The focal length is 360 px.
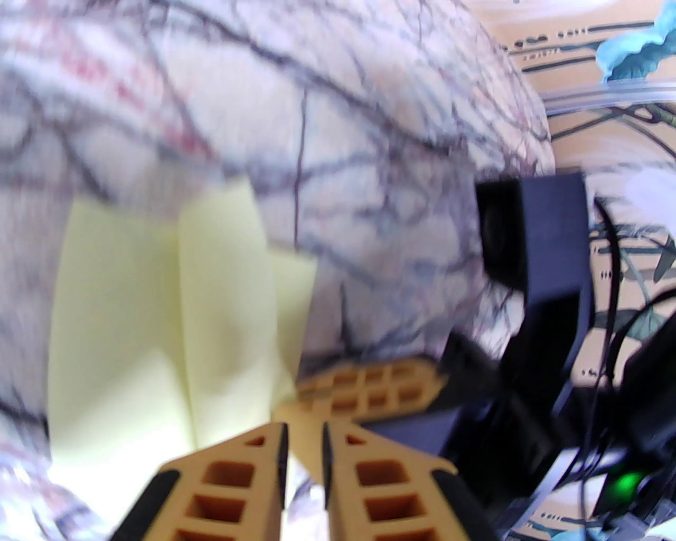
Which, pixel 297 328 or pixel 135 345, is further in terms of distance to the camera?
pixel 297 328

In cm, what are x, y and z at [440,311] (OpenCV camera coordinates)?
(8.6, 3.3, 21.5)

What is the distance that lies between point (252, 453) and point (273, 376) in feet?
0.205

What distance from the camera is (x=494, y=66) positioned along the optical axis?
0.324m

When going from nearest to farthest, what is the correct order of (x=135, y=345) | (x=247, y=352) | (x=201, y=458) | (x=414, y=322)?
(x=201, y=458) < (x=135, y=345) < (x=247, y=352) < (x=414, y=322)

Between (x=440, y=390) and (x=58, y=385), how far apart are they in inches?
5.17

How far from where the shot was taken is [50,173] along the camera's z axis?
0.284 feet

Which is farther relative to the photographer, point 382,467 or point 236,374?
point 236,374

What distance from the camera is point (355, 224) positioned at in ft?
0.547

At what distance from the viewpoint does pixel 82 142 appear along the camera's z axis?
0.304ft

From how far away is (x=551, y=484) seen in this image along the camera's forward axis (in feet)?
0.241

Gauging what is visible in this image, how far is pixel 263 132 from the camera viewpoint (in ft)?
0.447

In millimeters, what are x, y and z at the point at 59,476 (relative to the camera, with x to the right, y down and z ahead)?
(-88, 77, 81)

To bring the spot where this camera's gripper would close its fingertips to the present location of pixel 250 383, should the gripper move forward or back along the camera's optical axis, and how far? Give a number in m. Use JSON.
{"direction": "forward", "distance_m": 0.035}

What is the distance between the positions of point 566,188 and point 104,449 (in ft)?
0.585

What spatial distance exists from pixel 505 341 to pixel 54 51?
1.280 feet

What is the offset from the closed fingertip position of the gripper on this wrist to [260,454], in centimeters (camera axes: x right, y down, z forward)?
(-0.5, -0.2, -2.2)

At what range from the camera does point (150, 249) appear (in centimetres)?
10.9

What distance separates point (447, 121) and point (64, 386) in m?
0.270

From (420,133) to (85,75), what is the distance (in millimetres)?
188

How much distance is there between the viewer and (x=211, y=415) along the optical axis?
0.385ft

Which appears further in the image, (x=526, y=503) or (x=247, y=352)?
(x=247, y=352)

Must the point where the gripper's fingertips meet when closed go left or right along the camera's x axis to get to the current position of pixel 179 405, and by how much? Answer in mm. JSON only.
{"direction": "left", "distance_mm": 41}

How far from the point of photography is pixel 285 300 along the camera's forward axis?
0.142 m

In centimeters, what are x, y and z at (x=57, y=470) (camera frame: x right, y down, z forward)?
(-8.8, 7.4, 8.1)

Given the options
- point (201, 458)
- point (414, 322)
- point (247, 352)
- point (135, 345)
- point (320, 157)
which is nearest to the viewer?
point (201, 458)

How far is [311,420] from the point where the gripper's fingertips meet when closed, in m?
0.024
